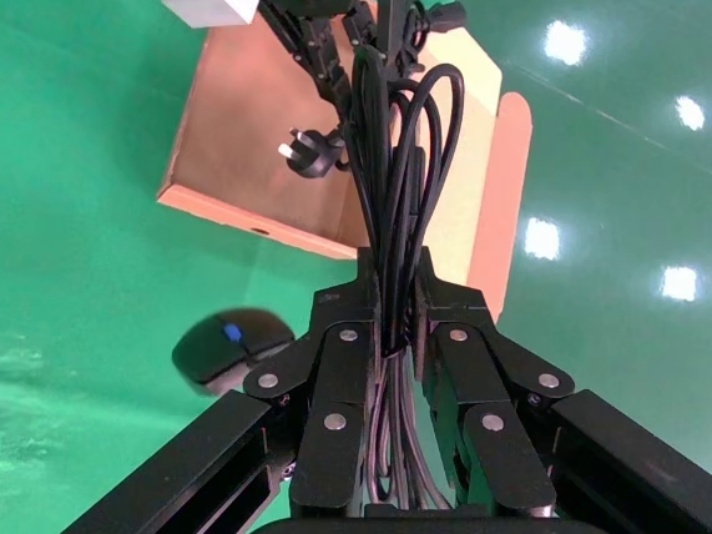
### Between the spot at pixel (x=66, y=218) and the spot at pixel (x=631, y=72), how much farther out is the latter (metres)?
0.427 metres

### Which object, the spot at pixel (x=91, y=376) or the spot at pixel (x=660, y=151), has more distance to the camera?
the spot at pixel (x=660, y=151)

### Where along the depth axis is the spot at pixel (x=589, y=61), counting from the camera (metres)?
0.799 metres

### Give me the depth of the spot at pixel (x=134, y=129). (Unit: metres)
0.454 metres

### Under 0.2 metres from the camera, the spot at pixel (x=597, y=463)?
yes

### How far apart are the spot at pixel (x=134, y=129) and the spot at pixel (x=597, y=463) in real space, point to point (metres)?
0.454 metres

